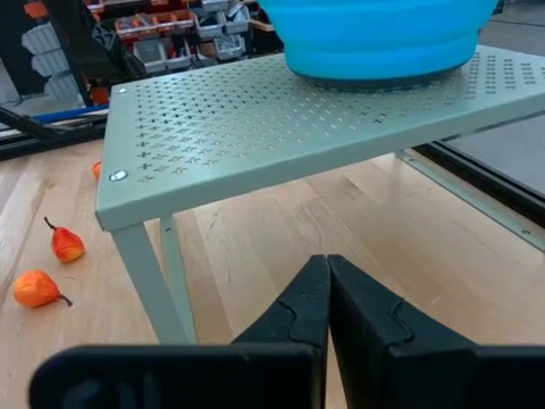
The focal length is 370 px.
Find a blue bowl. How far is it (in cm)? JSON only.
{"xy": [357, 40], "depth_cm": 22.0}
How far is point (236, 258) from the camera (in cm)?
35.3
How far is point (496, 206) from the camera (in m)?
0.373
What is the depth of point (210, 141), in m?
0.207
